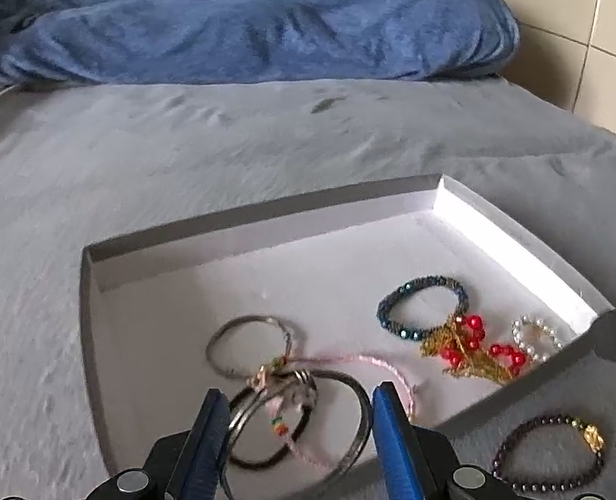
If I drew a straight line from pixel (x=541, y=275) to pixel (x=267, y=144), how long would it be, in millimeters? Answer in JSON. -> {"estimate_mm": 327}
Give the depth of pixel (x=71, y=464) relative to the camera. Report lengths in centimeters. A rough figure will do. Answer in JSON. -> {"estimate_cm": 16}
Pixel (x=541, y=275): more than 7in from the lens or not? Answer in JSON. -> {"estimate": true}
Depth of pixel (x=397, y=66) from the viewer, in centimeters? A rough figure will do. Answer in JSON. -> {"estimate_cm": 90}
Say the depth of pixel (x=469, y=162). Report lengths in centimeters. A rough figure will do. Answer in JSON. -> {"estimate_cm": 50}
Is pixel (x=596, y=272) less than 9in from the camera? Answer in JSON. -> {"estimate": false}
